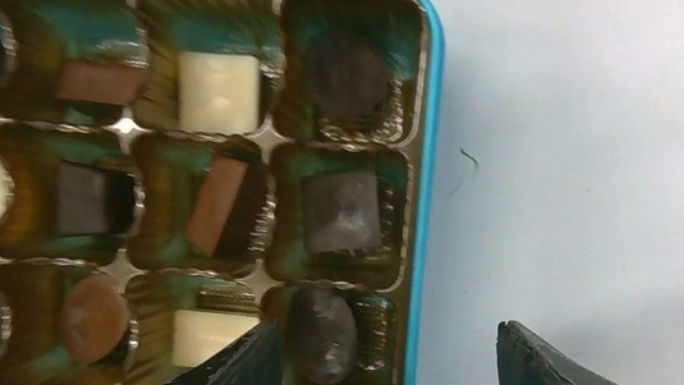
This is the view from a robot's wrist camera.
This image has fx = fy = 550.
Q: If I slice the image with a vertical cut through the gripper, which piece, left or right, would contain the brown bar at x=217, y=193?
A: left
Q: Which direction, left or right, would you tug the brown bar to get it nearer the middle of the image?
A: right
